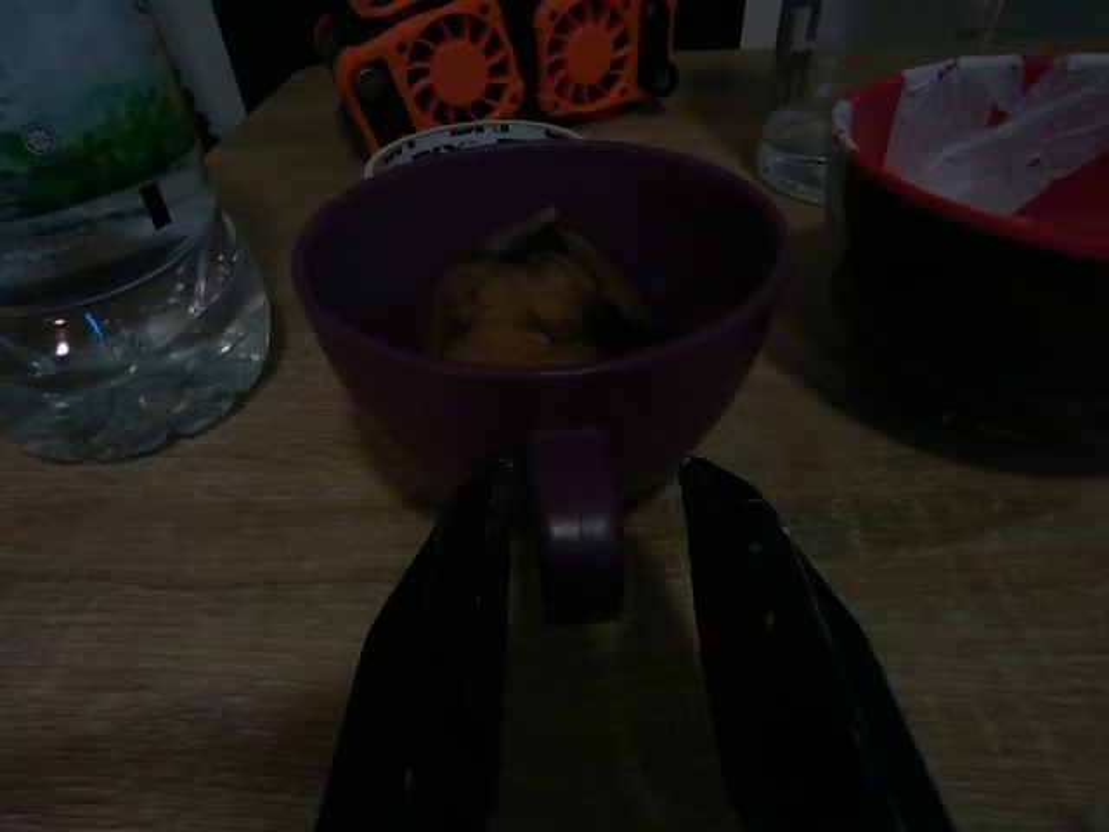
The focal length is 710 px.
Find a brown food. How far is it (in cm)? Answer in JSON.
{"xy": [531, 304], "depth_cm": 15.9}
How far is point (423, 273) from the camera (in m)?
0.178
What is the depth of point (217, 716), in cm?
12.9
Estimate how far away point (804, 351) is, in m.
0.203
